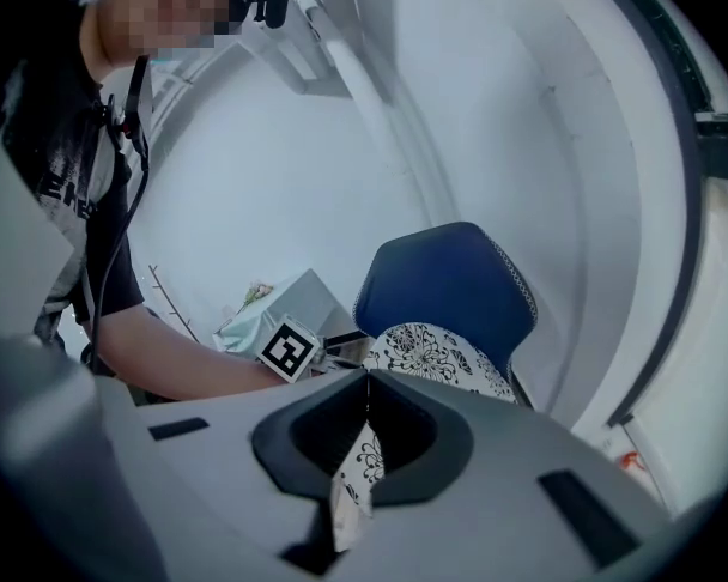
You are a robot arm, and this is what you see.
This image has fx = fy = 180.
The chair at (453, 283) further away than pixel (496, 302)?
yep
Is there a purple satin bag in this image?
nope
